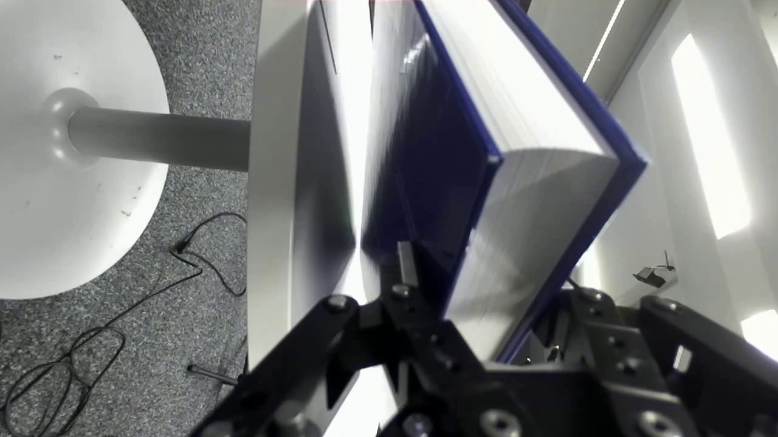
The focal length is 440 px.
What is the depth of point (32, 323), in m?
0.81
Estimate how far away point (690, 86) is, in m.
3.02
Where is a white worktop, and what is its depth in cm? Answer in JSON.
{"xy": [271, 181], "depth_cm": 19.5}
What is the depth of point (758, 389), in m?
0.10
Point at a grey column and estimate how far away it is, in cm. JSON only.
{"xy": [163, 140], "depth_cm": 75.0}
